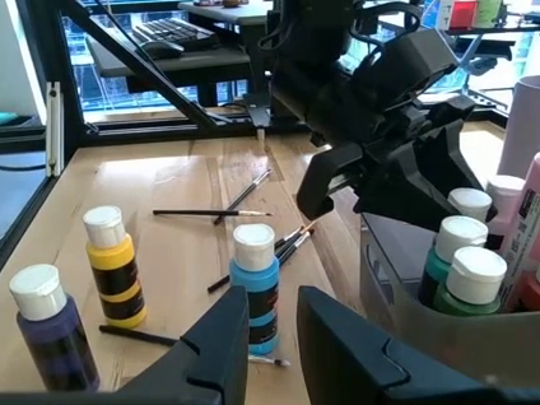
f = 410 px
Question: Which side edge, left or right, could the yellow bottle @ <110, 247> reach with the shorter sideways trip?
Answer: left

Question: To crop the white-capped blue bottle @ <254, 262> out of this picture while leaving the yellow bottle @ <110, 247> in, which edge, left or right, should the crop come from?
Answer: right

